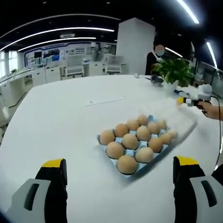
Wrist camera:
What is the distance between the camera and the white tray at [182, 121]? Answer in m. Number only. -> 0.394
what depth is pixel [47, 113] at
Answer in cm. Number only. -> 39.3
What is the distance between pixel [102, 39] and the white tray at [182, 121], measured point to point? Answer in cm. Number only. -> 691.1
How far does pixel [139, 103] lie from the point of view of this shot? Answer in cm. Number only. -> 52.2
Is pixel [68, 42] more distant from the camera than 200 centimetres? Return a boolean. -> true
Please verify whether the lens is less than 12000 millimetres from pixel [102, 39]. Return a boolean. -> true
